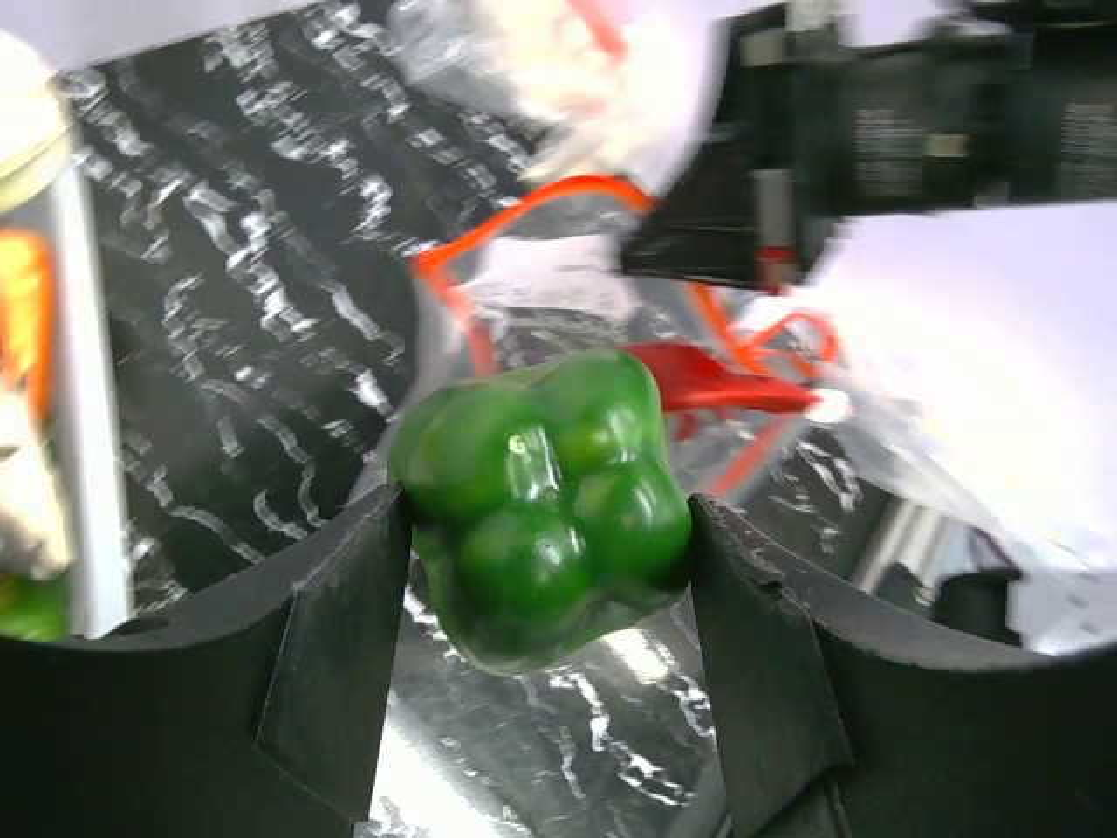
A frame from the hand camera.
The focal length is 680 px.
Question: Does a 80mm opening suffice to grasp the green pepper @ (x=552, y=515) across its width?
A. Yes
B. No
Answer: A. Yes

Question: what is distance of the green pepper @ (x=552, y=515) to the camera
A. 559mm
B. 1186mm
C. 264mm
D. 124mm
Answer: D. 124mm

